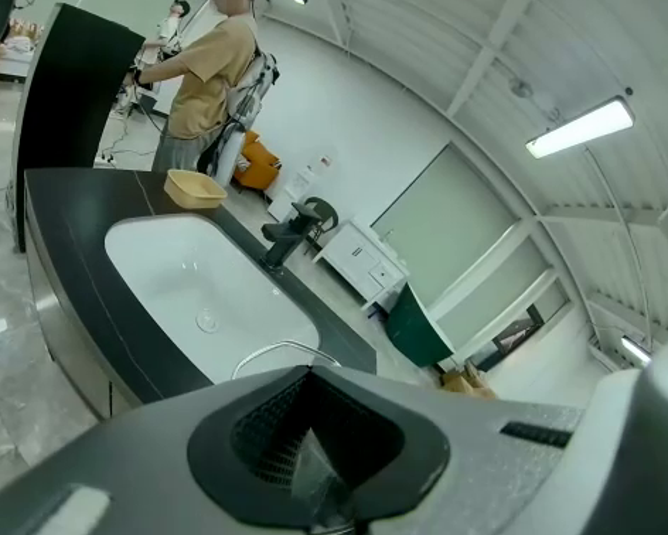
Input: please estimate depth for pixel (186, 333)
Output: About 1.3 ft.
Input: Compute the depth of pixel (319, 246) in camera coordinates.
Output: About 10.7 ft.
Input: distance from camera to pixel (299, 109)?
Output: About 9.5 ft.
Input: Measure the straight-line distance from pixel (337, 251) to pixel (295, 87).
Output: About 9.1 ft.
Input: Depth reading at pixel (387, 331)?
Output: About 9.4 ft.
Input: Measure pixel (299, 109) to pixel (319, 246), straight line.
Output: About 7.4 ft.
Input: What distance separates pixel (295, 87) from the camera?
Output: About 9.1 ft.
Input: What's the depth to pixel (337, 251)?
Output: About 9.3 ft.
